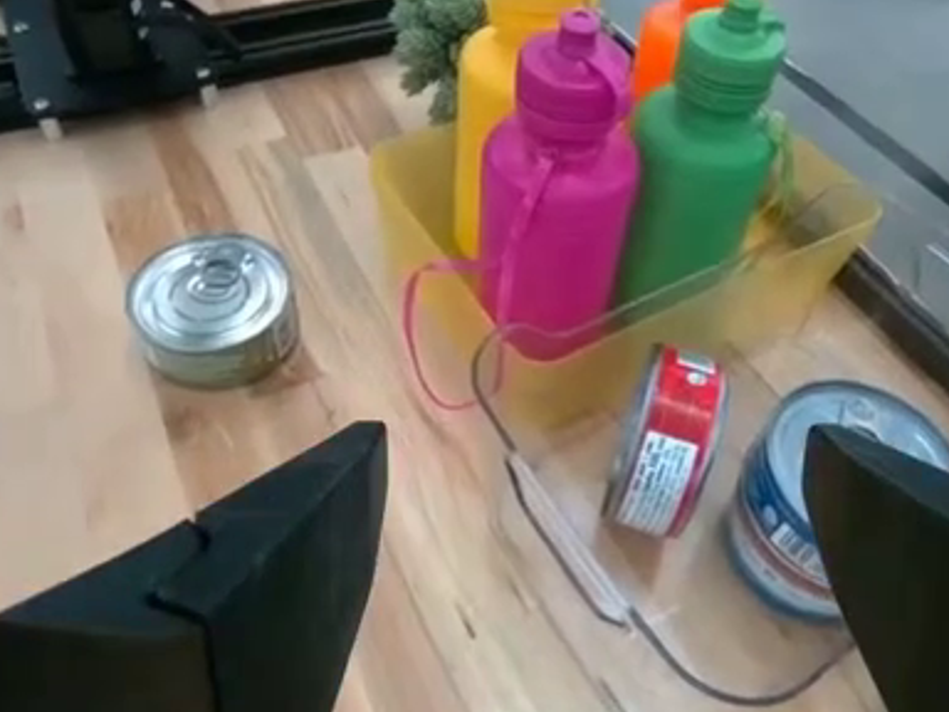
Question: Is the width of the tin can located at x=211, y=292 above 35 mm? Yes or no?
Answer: yes

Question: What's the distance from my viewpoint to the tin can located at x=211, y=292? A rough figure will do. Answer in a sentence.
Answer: The distance from the camera to the tin can located at x=211, y=292 is 42 cm.

